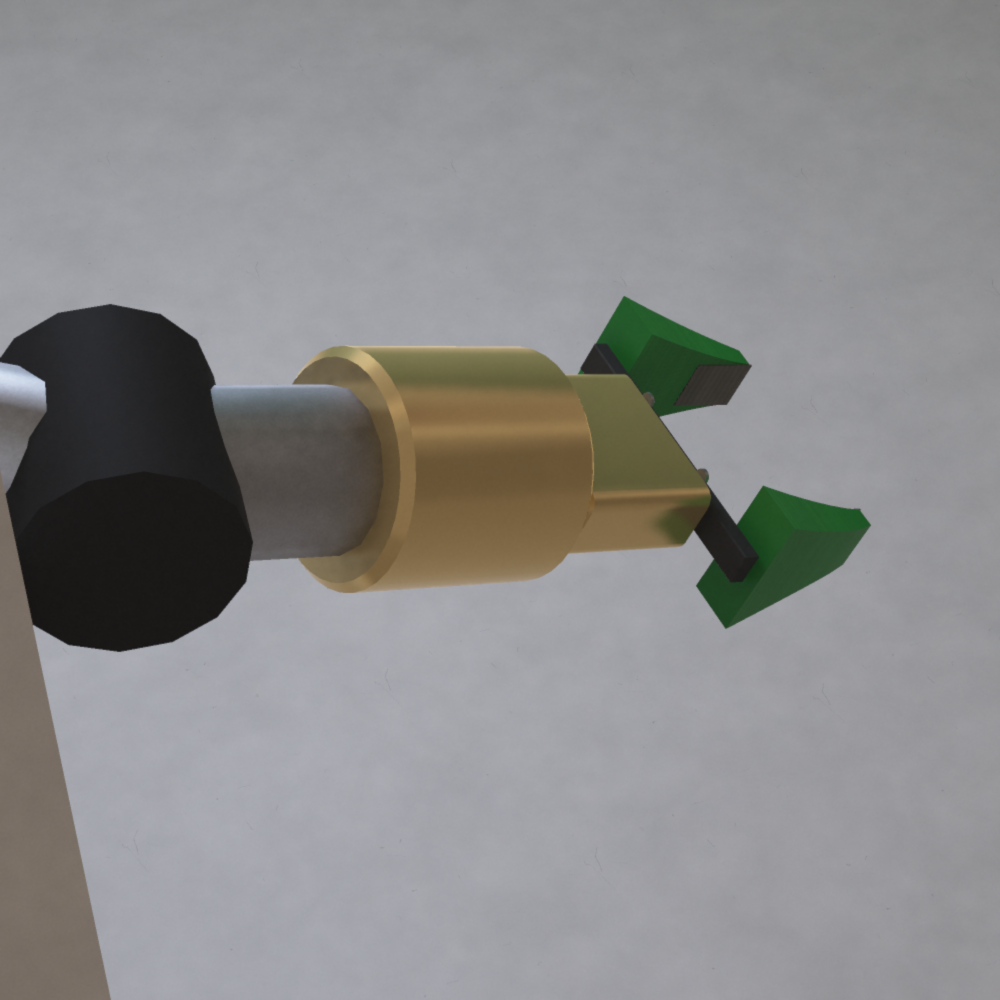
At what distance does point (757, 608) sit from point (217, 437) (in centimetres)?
20.2

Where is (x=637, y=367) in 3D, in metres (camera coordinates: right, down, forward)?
(0.044, -0.042, 0.810)

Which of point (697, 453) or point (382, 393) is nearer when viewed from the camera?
point (382, 393)

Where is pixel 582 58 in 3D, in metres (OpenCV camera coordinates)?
(0.078, -0.416, 2.391)

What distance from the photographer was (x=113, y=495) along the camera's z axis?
630 mm

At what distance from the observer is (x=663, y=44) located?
2.406 metres

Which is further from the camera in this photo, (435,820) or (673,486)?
(435,820)

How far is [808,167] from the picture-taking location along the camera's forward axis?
2259mm

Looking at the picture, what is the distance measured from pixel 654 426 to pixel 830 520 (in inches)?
2.42

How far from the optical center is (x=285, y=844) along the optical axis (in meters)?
1.710

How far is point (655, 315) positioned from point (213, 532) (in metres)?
0.222

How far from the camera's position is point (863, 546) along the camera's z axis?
6.260 feet

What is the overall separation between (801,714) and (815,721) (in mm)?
11

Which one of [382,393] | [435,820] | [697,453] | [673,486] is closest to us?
[382,393]

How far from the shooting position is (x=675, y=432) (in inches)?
78.94

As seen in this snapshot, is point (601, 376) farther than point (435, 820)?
No

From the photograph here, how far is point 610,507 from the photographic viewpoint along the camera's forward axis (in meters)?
0.743

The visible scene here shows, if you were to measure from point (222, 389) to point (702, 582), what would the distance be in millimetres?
181

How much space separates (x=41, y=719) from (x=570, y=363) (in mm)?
1438

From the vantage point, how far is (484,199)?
87.92 inches

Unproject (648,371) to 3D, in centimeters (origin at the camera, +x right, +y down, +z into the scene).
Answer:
(4.8, -4.1, 81.4)

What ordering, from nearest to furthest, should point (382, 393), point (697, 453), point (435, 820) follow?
point (382, 393)
point (435, 820)
point (697, 453)

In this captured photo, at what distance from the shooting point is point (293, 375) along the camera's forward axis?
6.773 feet
